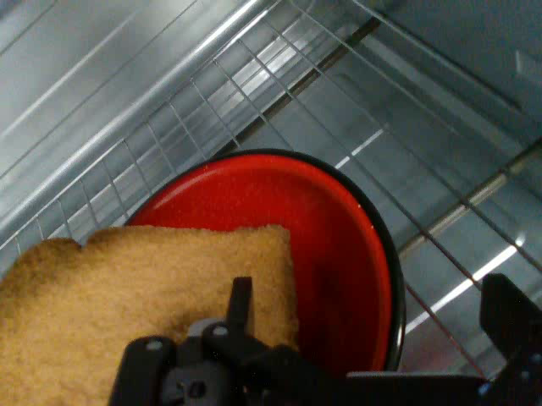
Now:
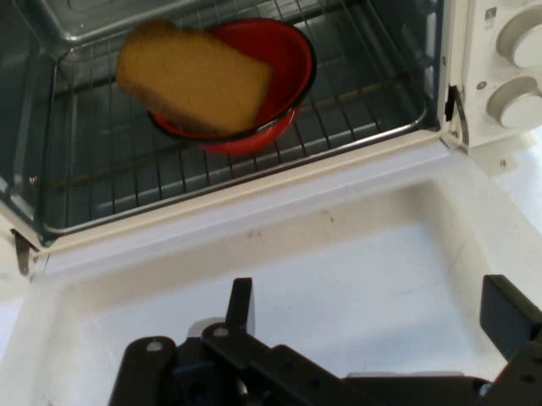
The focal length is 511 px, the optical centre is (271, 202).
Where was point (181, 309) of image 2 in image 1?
out of view
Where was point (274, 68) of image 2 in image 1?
[288, 228]
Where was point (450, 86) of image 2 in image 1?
out of view
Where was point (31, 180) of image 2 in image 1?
out of view
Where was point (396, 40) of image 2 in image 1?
[492, 81]
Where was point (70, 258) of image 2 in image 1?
out of view
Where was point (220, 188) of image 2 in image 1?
out of view
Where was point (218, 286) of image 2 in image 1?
out of view
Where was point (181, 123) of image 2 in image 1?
out of view
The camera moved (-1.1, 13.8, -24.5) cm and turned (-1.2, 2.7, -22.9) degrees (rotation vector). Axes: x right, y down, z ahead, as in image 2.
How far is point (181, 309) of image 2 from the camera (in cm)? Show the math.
In image 1: out of view, so can't triangulate
Estimated depth ≈ 45.8 cm
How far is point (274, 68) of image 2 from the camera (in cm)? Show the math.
In image 1: (288, 228)
Lens distortion: small
With the camera's turn undone = (288, 228) rotated by (1.2, -2.7, 22.9) degrees = (255, 217)
Shift in y = 217 − 68 = 149 px
Pixels from centre = 217 − 202 = 15 px
Depth = (focal length × move down − pixels from centre × move ahead) / shift = (511 × 13.8 − 15 × (-24.5)) / 149 = (7051.8 − (-367.5)) / 149 = 7419.3 / 149 = 49.8 cm
